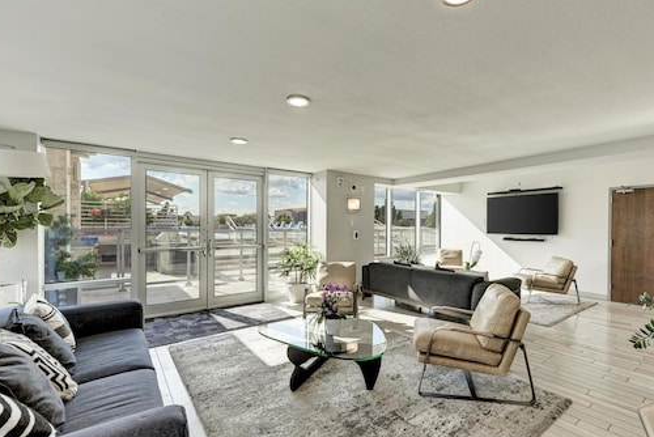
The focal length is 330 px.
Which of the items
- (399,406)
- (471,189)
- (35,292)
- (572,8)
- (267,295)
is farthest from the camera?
(471,189)

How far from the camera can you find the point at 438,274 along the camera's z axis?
14.7ft

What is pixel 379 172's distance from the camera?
20.0ft

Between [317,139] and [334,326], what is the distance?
209 centimetres

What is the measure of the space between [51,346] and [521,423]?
3124 mm

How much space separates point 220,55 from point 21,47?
106cm

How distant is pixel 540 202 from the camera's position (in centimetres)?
607

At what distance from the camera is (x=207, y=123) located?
11.2ft

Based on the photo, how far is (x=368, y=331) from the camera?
3065 mm

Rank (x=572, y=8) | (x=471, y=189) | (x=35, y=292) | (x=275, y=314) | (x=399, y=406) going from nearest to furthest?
(x=572, y=8) → (x=399, y=406) → (x=35, y=292) → (x=275, y=314) → (x=471, y=189)

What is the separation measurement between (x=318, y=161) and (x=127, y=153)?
2.58 meters

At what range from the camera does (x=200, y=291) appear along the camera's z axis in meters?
5.42

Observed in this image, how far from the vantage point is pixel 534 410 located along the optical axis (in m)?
2.23

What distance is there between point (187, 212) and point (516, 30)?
16.1 ft

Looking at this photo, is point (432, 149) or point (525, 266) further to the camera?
point (525, 266)

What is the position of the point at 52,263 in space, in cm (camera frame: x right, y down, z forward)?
(-333, 57, 445)

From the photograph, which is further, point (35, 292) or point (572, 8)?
point (35, 292)

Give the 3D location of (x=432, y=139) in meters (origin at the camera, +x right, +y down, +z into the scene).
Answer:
(1.23, -0.91, 3.69)

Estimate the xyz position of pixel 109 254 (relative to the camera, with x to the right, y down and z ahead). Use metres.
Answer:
(-2.90, 0.50, 4.80)

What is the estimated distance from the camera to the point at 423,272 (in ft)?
15.4

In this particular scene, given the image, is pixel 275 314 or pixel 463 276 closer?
pixel 463 276

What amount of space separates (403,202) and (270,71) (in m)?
5.92

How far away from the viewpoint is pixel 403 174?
6345 millimetres
